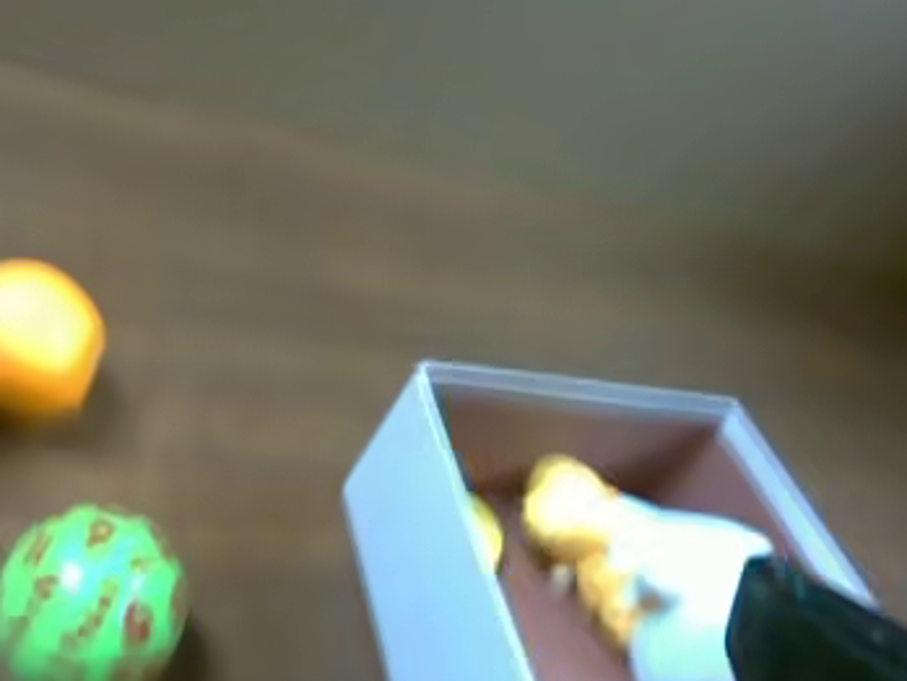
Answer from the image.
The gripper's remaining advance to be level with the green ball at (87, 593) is 12.8 centimetres.
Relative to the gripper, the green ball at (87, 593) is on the left.
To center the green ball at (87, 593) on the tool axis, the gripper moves 7.8 centimetres left and 13.1 centimetres down.
